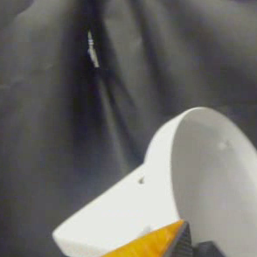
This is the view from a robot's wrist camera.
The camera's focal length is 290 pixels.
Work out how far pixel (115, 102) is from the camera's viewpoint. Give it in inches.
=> 32.8 in
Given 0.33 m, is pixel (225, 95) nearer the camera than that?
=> no
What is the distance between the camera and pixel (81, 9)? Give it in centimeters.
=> 75.1 cm
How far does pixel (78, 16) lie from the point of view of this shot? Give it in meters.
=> 0.747 m
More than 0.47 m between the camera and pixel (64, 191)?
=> yes
